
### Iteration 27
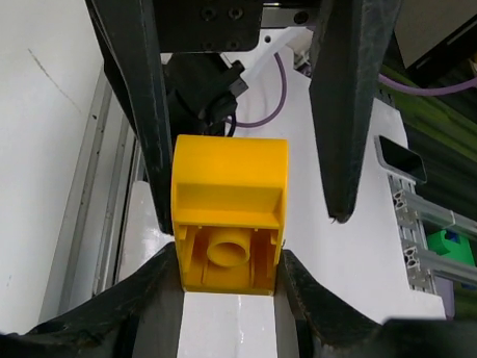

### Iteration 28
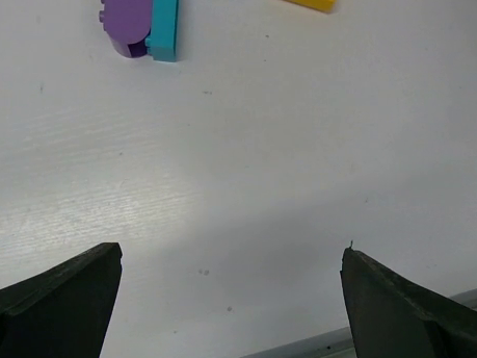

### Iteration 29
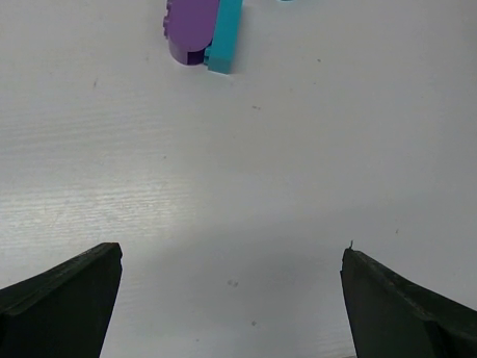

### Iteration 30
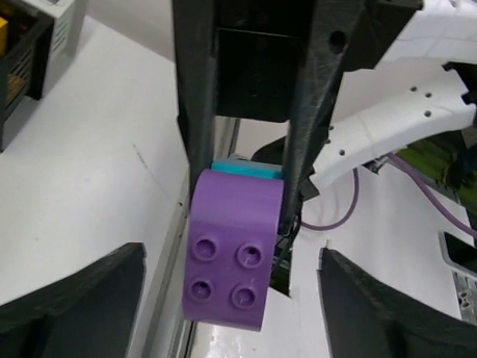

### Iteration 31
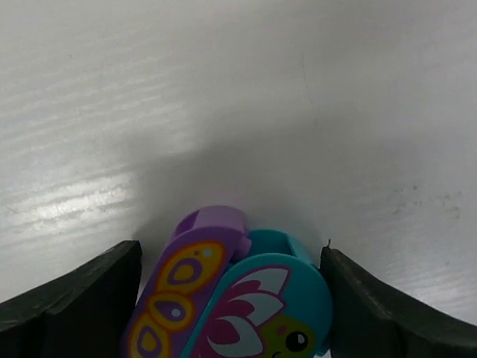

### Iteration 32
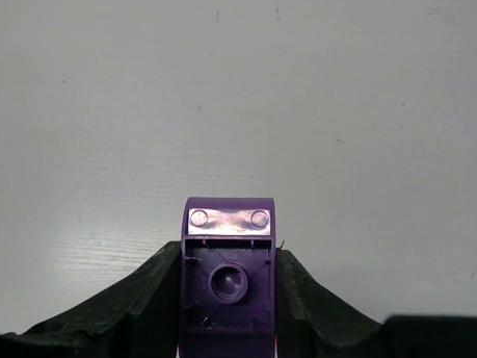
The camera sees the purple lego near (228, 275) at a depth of 136mm.
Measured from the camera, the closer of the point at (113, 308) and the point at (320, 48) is the point at (113, 308).
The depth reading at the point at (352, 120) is 410mm.
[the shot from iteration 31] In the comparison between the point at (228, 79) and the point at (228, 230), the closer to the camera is the point at (228, 230).
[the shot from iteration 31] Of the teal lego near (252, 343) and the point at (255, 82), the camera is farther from the point at (255, 82).
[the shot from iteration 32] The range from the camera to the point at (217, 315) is 132mm.
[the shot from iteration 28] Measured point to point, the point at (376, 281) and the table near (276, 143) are 277mm apart.
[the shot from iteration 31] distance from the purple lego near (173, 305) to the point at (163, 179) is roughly 48mm
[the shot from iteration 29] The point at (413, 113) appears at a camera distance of 401mm.
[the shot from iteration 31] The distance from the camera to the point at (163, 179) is 148mm.
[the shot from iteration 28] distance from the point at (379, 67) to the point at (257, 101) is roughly 125mm
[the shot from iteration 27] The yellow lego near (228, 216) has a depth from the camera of 118mm.
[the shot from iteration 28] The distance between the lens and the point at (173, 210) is 361mm.
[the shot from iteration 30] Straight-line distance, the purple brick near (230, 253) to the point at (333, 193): 622mm.
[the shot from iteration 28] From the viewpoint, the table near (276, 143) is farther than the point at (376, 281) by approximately 270mm.
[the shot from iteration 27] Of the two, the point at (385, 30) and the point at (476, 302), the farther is the point at (476, 302).
